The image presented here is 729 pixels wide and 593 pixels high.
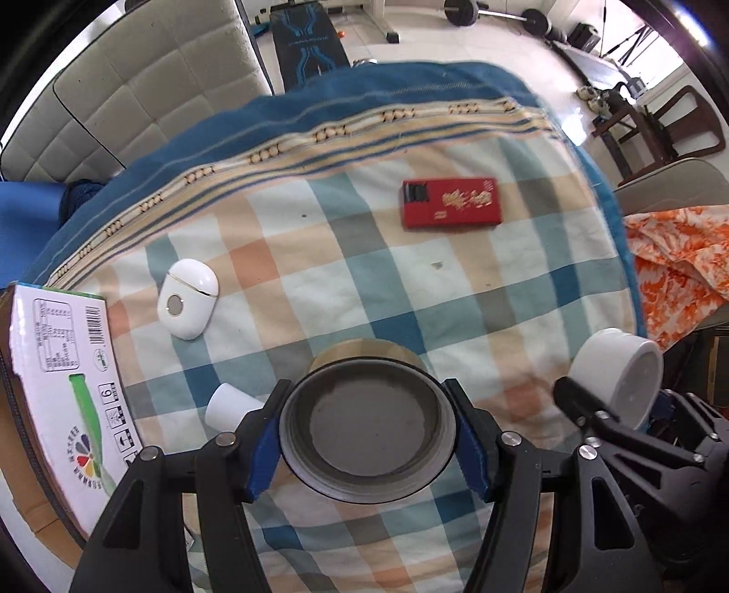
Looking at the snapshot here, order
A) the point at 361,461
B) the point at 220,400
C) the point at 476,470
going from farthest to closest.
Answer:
1. the point at 220,400
2. the point at 361,461
3. the point at 476,470

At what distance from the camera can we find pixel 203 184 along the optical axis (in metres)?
0.18

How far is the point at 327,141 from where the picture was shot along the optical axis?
0.18m

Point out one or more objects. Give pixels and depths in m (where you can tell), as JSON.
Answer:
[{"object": "small white cup", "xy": [227, 405]}, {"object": "red flat box", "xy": [450, 203], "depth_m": 0.180}, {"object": "padded sofa", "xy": [136, 91]}, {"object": "checked cloth", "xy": [410, 283], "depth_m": 0.180}, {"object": "printed cardboard box", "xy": [59, 388]}, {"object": "white pod-shaped case", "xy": [187, 299], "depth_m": 0.172}]

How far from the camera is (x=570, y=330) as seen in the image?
0.18 meters

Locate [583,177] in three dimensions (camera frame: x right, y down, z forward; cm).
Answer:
(19.3, -11.7, 17.2)

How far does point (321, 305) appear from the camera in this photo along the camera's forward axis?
177 millimetres

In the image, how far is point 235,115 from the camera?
0.17m

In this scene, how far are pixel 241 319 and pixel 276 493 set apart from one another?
0.13 metres

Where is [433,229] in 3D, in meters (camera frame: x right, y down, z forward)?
(0.046, -0.055, 0.182)

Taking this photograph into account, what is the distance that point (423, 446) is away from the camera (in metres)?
0.10

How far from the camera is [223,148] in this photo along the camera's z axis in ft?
0.58

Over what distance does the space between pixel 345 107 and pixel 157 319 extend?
0.22 metres

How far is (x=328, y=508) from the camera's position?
0.548 feet

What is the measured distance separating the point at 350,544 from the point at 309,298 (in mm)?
196

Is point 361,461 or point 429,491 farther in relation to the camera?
point 429,491

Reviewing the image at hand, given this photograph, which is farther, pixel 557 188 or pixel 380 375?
pixel 557 188

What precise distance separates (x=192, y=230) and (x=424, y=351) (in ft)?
0.62
